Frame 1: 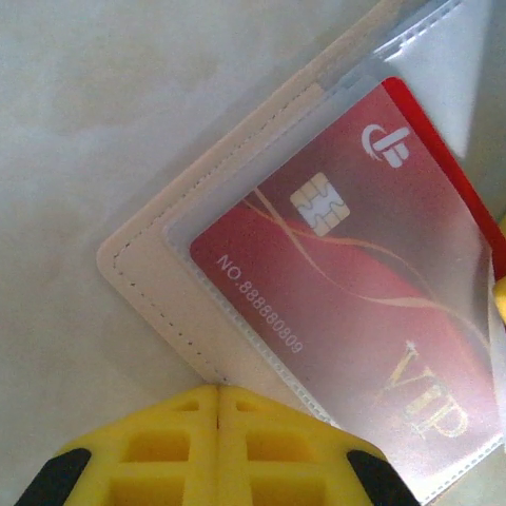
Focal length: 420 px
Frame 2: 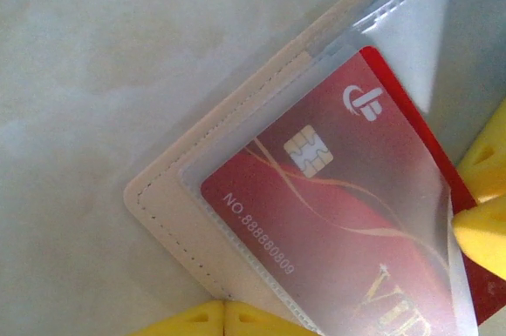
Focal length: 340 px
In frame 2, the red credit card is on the right.
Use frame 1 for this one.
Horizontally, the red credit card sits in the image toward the right.
